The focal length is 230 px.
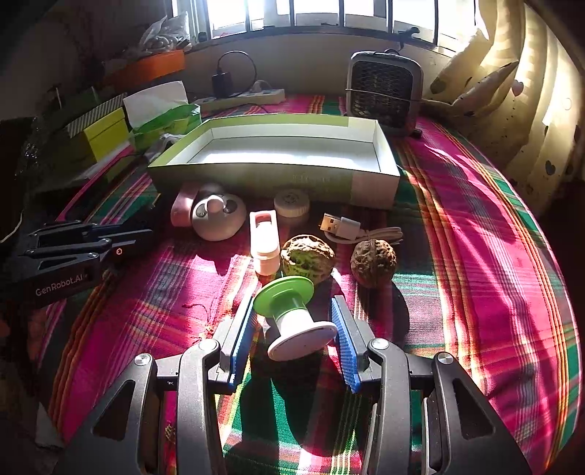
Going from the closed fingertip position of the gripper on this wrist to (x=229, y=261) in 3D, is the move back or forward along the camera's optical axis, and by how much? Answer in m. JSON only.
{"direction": "forward", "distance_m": 0.025}

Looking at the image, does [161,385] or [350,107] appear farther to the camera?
[350,107]

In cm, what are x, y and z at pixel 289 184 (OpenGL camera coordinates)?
(-0.1, 5.0, -18.0)

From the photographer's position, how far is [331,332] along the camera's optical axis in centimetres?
9.2

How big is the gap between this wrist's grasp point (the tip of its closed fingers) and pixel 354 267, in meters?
0.044

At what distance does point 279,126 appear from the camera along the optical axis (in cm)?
27.9

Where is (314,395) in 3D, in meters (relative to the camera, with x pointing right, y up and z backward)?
(0.012, -0.076, -0.095)

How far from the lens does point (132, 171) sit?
27.9 centimetres

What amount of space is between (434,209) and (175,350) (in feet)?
0.782

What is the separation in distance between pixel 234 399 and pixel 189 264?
100 millimetres

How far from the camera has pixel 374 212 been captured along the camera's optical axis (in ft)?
0.589

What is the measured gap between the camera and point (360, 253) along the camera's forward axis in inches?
5.10

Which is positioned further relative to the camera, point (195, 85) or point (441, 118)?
point (195, 85)

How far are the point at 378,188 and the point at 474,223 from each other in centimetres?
11.5

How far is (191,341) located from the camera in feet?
0.382

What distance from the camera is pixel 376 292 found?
0.132 meters

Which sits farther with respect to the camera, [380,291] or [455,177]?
[455,177]

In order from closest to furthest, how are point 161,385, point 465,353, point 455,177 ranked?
point 161,385 < point 465,353 < point 455,177

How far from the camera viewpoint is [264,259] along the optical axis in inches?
5.08

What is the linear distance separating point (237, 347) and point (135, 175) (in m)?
0.317

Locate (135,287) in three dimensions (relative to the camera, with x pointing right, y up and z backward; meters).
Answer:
(-0.120, -0.033, -0.142)

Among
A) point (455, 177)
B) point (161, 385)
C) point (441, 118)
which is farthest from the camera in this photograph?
point (441, 118)

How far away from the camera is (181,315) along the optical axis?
0.128m

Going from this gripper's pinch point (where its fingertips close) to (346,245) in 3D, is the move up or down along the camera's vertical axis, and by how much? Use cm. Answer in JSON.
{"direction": "up", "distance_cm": 3.6}

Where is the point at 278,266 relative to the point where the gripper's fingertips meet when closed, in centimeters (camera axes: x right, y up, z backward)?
(-0.9, 2.3, -1.4)

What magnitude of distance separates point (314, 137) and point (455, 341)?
0.921 feet

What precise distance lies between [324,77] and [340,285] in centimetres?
63.0
